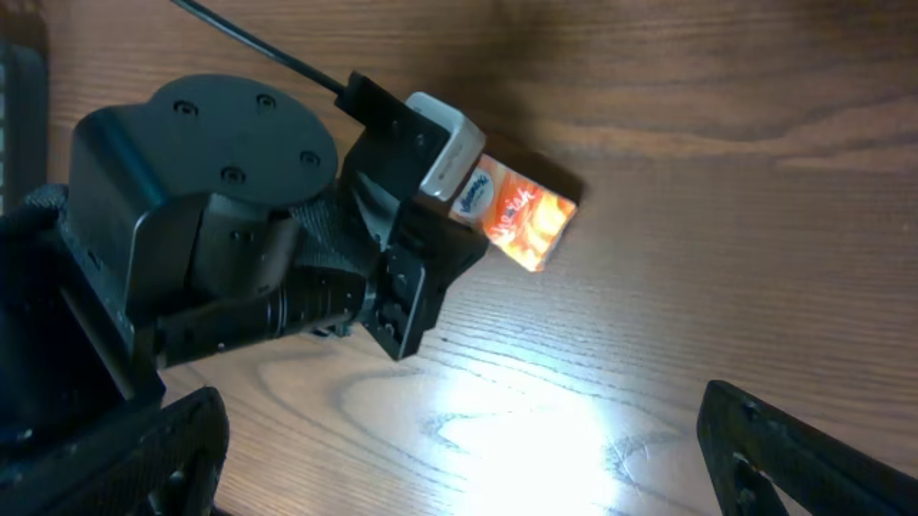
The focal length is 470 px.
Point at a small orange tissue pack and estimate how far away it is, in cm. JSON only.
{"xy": [505, 205], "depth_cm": 30.9}
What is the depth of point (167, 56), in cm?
46.1
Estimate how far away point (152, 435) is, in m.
0.069
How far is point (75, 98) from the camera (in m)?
0.519
